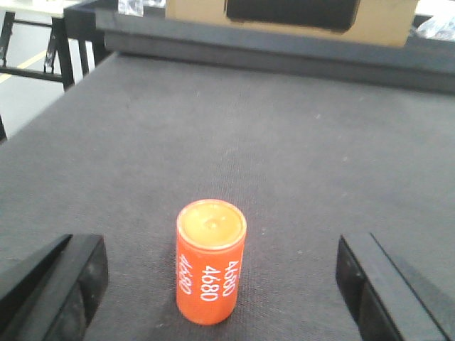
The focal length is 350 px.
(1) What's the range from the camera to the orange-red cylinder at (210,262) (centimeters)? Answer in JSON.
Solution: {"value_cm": 21.2}
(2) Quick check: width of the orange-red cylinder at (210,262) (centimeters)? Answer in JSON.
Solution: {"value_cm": 4.4}
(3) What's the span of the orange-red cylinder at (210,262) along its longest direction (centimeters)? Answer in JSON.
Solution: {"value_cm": 8.7}
